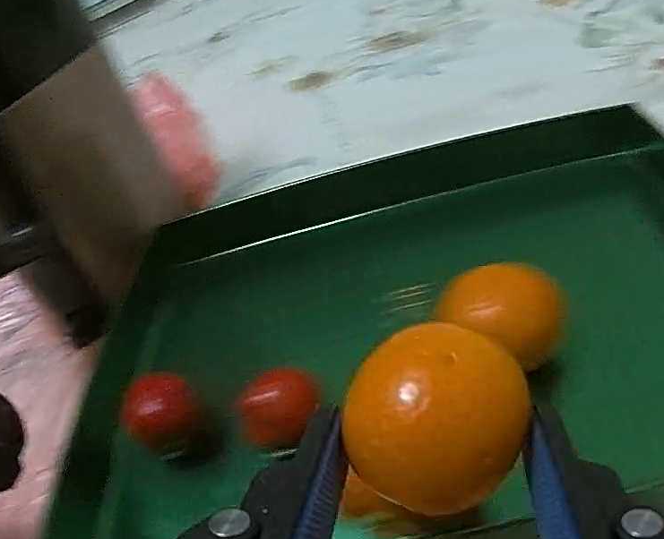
<question>The spot at pixel column 261, row 237 — depth?</question>
<answer>Estimated at 33.1 cm.</answer>
<question>distance from camera to the spot at pixel column 110, row 467?</question>
<answer>The camera is 22.7 cm from the spot at pixel column 110, row 467.</answer>
<question>What's the range from the camera to the spot at pixel column 262, row 355?</question>
<answer>The camera is 25.6 cm from the spot at pixel column 262, row 355.</answer>
<question>How far off is the spot at pixel column 33, row 226 from whoever took this picture?</question>
<answer>29.0 cm or so.</answer>
<question>need distance the spot at pixel column 262, row 355 to the spot at pixel column 33, row 226</question>
<answer>Approximately 16.1 cm.</answer>
